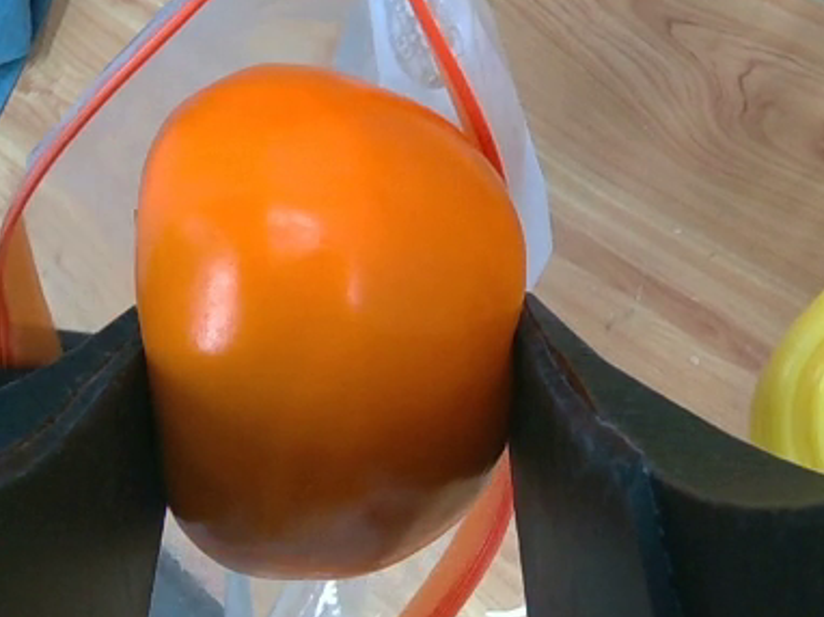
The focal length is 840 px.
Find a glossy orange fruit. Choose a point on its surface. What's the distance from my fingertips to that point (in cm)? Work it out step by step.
Where the fingertips would meet: at (345, 314), depth ≈ 14.9 cm
Glossy orange fruit: at (333, 279), depth ≈ 10.6 cm
Ahead = object depth - fingertip depth = 10.6 - 14.9 = -4.3 cm
Right of the fingertips ≈ 0.0 cm
Down from the fingertips ≈ -1.0 cm
Total distance = sqrt(ahead^2 + right^2 + down^2) = sqrt((-4.3)^2 + 0.0^2 + (-1.0)^2) = 4.4 cm
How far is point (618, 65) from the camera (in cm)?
39.2
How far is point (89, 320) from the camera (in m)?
0.510
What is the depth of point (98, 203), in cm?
51.7
